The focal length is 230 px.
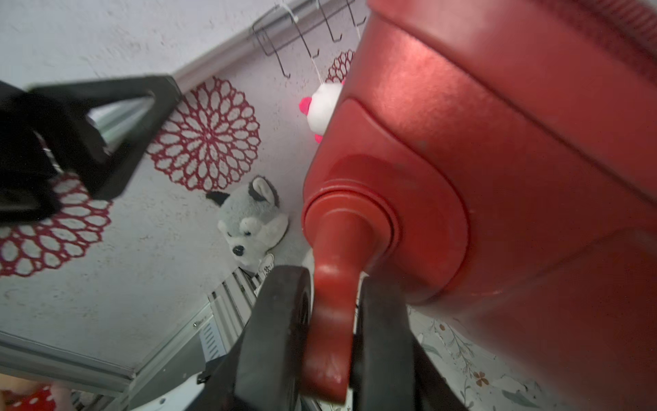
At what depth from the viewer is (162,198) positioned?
1.414 ft

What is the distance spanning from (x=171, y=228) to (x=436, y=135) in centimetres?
51.9

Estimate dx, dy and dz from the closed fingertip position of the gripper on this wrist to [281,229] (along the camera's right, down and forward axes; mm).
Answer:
(-75, -7, 296)

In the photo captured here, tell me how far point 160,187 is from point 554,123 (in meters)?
0.52

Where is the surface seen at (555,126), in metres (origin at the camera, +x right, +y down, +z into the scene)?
(0.061, -0.019, 0.061)

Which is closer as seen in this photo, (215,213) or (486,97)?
(486,97)

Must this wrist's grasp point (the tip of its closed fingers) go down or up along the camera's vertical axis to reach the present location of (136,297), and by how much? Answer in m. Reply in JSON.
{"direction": "down", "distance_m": 0.128}

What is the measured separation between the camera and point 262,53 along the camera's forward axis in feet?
1.45

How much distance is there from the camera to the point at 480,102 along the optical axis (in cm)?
6.4

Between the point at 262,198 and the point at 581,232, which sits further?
the point at 262,198

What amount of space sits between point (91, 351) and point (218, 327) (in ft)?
0.75

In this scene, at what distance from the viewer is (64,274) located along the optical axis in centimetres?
38.2

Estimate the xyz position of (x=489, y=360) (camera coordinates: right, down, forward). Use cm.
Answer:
(20.5, 18.4, 28.6)

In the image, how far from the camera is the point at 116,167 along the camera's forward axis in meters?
0.14

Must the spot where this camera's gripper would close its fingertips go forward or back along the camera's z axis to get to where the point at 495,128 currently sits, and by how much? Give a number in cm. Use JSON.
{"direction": "back", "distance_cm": 3.1}

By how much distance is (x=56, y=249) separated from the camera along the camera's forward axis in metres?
0.37

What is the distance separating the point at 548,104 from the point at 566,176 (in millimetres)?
21

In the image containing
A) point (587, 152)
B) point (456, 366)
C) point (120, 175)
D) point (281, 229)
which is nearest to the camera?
point (587, 152)

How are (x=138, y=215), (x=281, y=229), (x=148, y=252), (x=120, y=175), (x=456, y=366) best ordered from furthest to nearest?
(x=148, y=252) → (x=138, y=215) → (x=281, y=229) → (x=456, y=366) → (x=120, y=175)

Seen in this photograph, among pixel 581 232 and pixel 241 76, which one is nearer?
pixel 581 232

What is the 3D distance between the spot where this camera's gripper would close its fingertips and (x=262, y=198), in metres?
0.29

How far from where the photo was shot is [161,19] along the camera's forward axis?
361mm

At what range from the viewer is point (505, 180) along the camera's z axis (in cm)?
7.1

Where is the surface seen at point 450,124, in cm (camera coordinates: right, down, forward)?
(3.8, -2.2, 7.0)

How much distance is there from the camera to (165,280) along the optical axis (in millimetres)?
483

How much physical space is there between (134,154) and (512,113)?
190 mm
